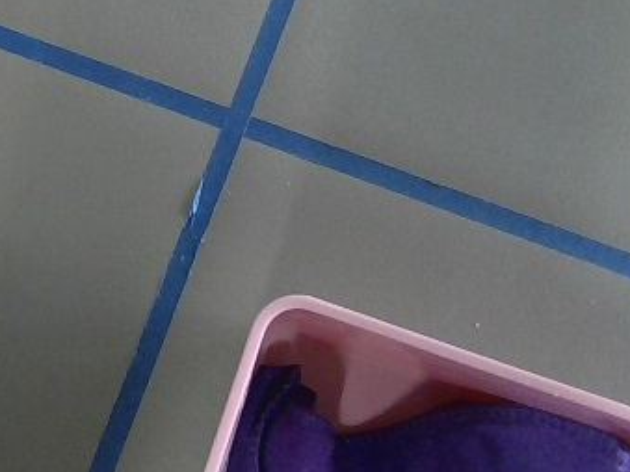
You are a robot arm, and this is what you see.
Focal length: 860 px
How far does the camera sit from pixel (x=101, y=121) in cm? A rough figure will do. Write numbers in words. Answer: Thirty-seven centimetres
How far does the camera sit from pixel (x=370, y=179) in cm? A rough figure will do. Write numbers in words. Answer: Thirty-eight centimetres
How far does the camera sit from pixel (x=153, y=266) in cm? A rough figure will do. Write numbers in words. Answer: Thirty-seven centimetres
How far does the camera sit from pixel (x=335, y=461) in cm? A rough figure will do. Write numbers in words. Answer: Thirty-four centimetres
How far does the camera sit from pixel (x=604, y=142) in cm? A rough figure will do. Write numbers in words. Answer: Thirty-nine centimetres
